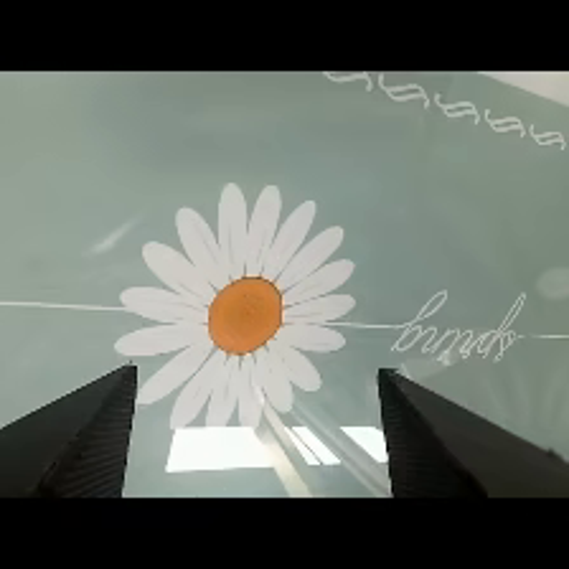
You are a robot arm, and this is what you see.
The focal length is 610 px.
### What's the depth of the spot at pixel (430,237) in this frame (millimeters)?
Roughly 324 millimeters.

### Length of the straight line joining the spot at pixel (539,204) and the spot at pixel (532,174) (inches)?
Roughly 0.8 inches.

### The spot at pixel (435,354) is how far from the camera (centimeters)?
Approximately 35.3 centimeters.

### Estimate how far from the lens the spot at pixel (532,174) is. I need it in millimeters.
Around 344 millimeters.

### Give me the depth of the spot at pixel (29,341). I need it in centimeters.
Close to 24.3 centimeters.

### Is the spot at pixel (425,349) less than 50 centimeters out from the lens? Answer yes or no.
Yes.

